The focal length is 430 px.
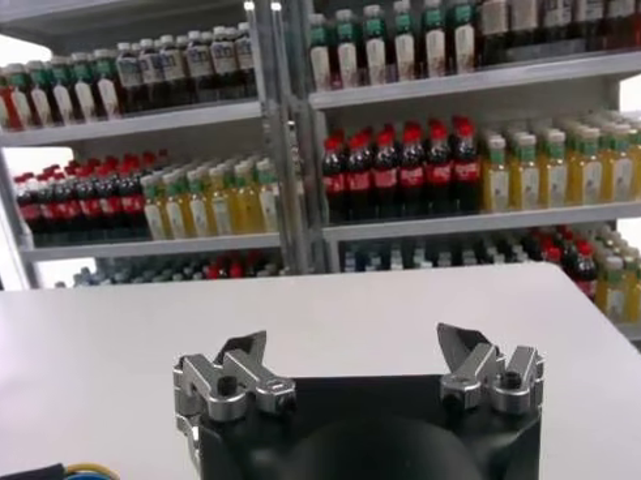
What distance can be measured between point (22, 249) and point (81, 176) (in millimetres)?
313

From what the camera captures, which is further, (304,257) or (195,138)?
(195,138)

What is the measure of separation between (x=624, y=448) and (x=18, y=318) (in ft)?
2.611

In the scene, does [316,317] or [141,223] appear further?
[141,223]

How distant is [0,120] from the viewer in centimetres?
136.6

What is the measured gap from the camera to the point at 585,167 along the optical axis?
1.029 meters

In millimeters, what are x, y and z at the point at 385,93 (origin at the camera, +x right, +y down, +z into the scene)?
(164, -367, 1081)

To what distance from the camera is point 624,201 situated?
1040 millimetres

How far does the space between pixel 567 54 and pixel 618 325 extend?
715 mm

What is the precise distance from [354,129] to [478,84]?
469 millimetres

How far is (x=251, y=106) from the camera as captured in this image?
1.148 meters

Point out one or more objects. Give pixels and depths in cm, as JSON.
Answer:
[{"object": "drink shelves", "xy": [445, 144], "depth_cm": 110.2}]

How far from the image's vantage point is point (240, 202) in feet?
4.111

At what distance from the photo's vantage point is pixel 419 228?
114.2 cm

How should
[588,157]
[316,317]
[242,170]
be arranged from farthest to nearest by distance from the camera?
[242,170], [588,157], [316,317]

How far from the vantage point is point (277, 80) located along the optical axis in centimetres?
102.9

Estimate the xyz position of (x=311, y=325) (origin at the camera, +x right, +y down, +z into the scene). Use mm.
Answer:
(-11, 108, 549)

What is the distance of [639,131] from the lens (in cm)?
100.6
